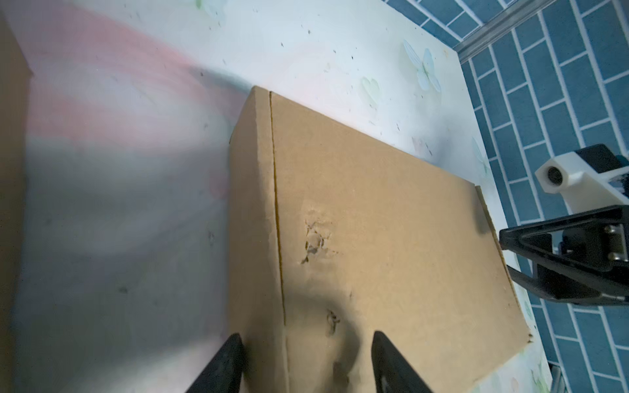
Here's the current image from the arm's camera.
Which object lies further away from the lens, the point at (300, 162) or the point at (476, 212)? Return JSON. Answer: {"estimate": "point at (476, 212)"}
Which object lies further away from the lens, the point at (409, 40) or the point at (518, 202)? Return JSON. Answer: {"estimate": "point at (518, 202)"}
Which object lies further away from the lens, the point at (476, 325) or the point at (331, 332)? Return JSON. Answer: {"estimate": "point at (476, 325)"}
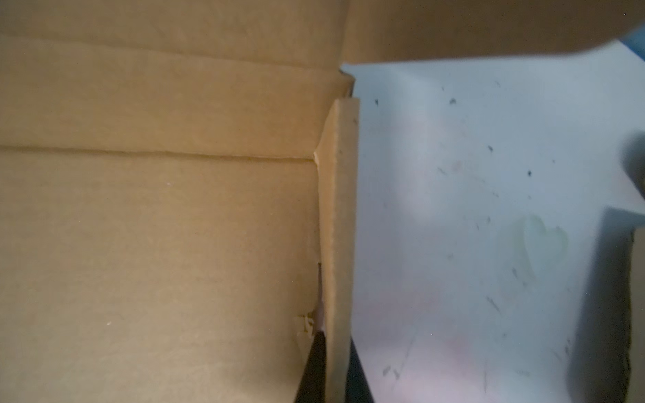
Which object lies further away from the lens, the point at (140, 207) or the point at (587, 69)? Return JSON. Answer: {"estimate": "point at (587, 69)"}
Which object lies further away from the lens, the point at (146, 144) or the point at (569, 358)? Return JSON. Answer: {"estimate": "point at (569, 358)"}
